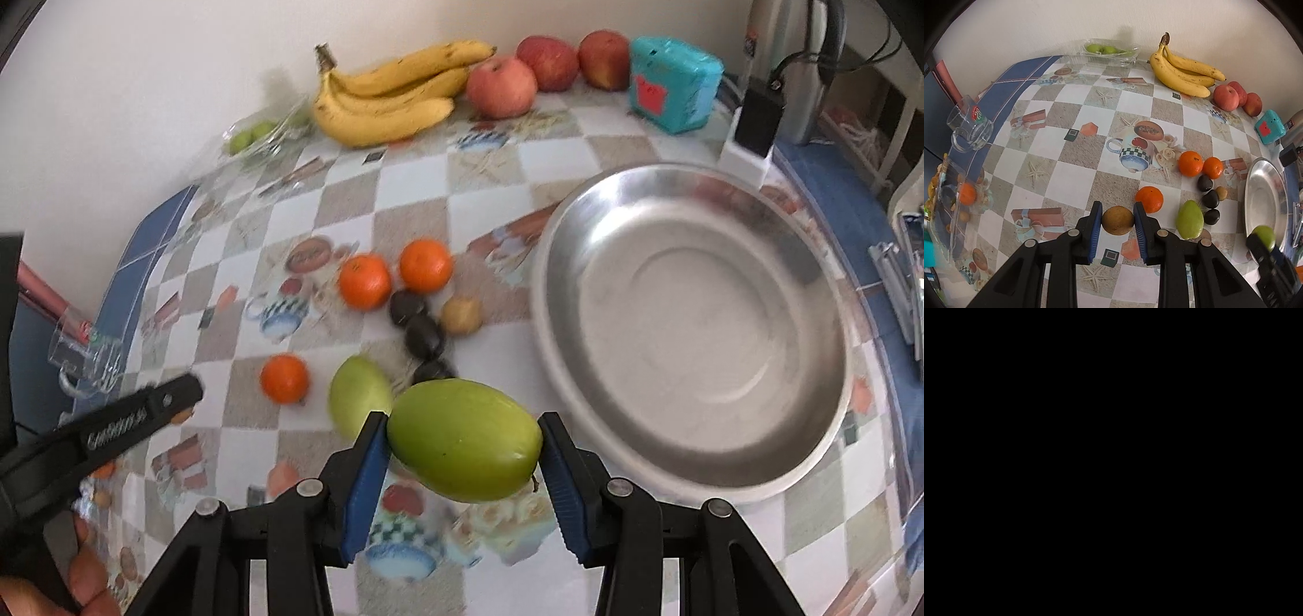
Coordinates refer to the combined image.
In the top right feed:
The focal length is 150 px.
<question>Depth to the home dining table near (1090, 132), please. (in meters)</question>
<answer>Roughly 0.240 m.</answer>
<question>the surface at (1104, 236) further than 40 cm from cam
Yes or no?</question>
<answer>No.</answer>
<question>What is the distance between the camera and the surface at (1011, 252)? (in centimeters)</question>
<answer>Roughly 15.7 cm.</answer>
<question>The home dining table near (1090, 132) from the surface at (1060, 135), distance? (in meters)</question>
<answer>Roughly 0.054 m.</answer>
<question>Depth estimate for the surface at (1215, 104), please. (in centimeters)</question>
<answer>Roughly 29.0 cm.</answer>
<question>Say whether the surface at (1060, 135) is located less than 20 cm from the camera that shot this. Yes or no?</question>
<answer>No.</answer>
